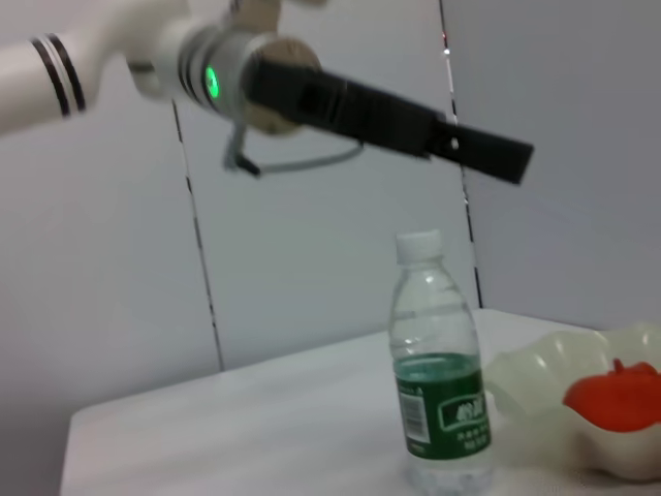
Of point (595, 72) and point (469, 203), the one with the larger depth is point (469, 203).
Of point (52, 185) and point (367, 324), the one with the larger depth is point (367, 324).
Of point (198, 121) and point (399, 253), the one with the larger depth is point (198, 121).
